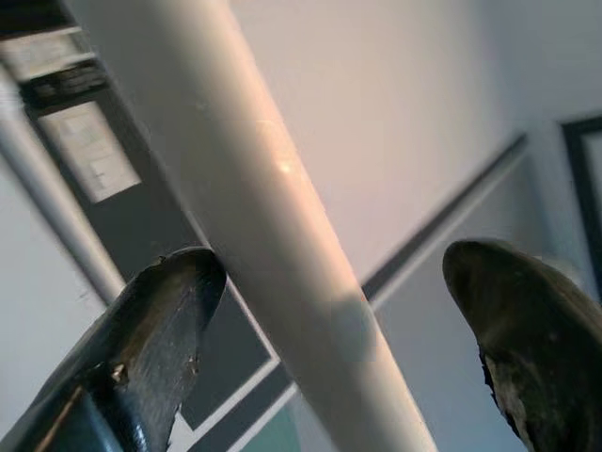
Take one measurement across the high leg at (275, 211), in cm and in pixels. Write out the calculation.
Actual size ≈ 2.7 cm
Endpoints: (212, 248), (314, 189)
Size in pixels = sqrt((314 - 212)^2 + (248 - 189)^2) = 118 px
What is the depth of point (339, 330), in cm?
8.7
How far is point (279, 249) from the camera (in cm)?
8.1
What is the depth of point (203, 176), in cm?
7.7
